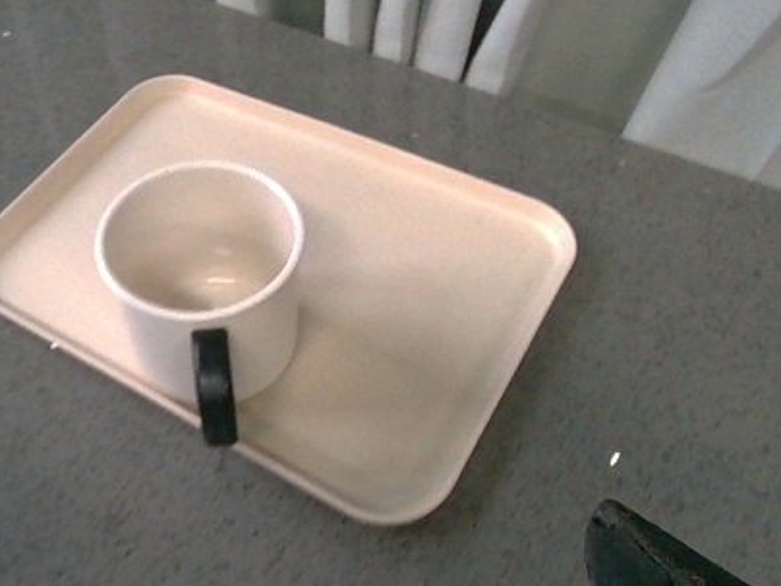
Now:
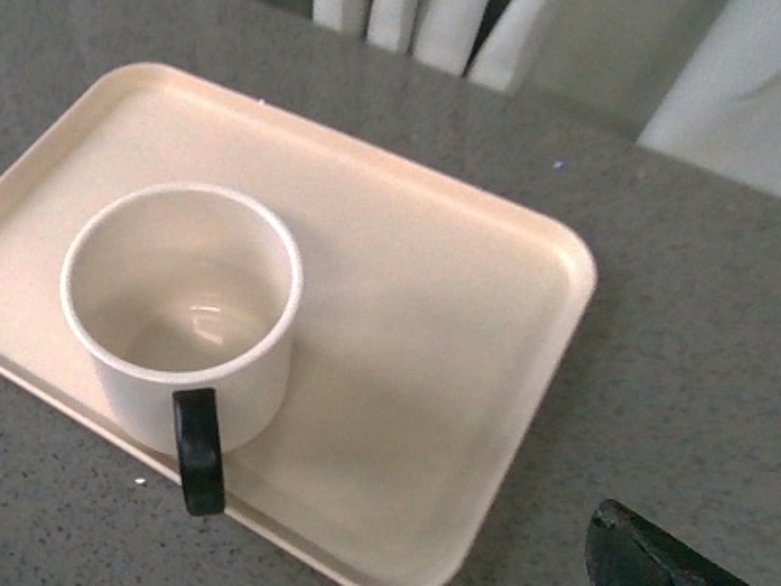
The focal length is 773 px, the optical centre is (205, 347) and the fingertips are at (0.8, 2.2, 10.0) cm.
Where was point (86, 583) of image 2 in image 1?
[115, 513]
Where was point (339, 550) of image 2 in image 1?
[341, 483]
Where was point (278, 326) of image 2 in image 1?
[284, 271]
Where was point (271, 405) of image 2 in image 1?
[280, 360]
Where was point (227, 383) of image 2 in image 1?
[238, 325]
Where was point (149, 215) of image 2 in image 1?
[173, 188]
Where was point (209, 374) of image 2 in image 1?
[222, 312]
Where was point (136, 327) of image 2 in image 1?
[160, 287]
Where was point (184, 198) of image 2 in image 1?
[204, 174]
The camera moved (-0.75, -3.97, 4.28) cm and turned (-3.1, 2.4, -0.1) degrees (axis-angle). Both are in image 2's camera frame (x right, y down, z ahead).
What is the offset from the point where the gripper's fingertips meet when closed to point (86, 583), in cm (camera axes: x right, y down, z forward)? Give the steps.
In image 1: (115, 513)
Lens distortion: small
With the camera's turn undone = (115, 513) rotated by (3.1, -2.4, 0.1) degrees = (83, 470)
Parallax in y = 470 - 583 = -113 px
Pixels from centre = 470 - 347 = 123 px
Depth = (focal length * move down - pixels from centre * move ahead) / parallax = (773 * (-3.97) - 123 * 4.28) / (-113) = (-3068.81 - 526.44) / (-113) = -3595.25 / (-113) = 31.8 cm
Right of the camera = (x - centre x) * depth / focal length = (86 - 205) * 31.8 / 773 = -4.9 cm
Down from the camera = (y - centre y) * depth / focal length = (583 - 347) * 31.8 / 773 = 9.7 cm
From the fingertips = (right, down, depth) - fingertips = (-4.9, 9.7, 31.8) - (0.8, 2.2, 10.0) = (-5.7, 7.5, 21.8) cm
Is that point where the fingertips would close? no
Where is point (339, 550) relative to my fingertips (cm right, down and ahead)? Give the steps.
In image 1: (341, 483)
Lens distortion: small
With the camera's turn undone = (341, 483) rotated by (3.1, -2.4, 0.1) degrees = (307, 440)
Parallax in y = 440 - 550 = -110 px
Pixels from centre = 440 - 347 = 93 px
Depth = (focal length * move down - pixels from centre * move ahead) / parallax = (773 * (-3.97) - 93 * 4.28) / (-110) = (-3068.81 - 398.04) / (-110) = -3466.85 / (-110) = 31.5 cm
Right of the camera = (x - centre x) * depth / focal length = (339 - 205) * 31.5 / 773 = 5.5 cm
Down from the camera = (y - centre y) * depth / focal length = (550 - 347) * 31.5 / 773 = 8.3 cm
From the fingertips = (right, down, depth) - fingertips = (5.5, 8.3, 31.5) - (0.8, 2.2, 10.0) = (4.7, 6.1, 21.5) cm
Is that point where the fingertips would close? no
